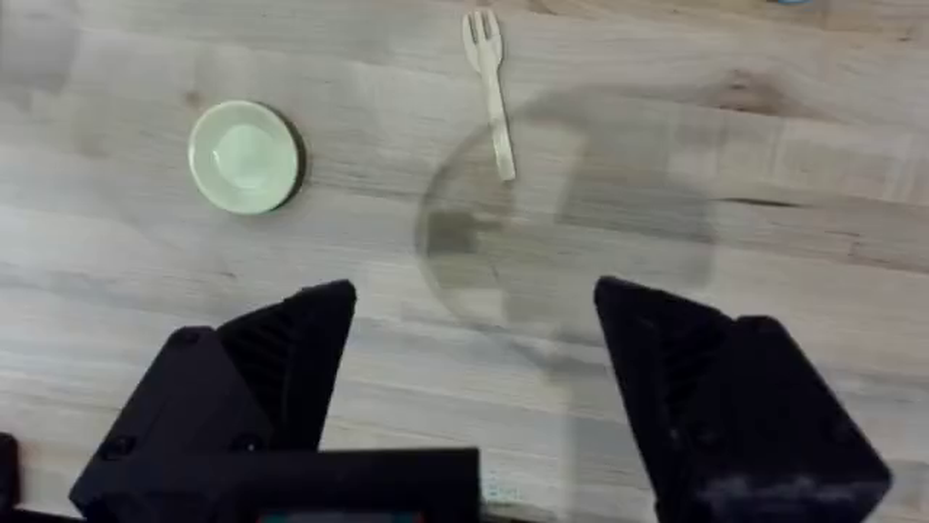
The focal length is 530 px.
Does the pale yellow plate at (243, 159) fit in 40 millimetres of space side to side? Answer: No
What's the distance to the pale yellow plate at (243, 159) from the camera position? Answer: It's roughly 383 millimetres from the lens.
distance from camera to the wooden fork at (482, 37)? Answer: I'd say 354 millimetres.
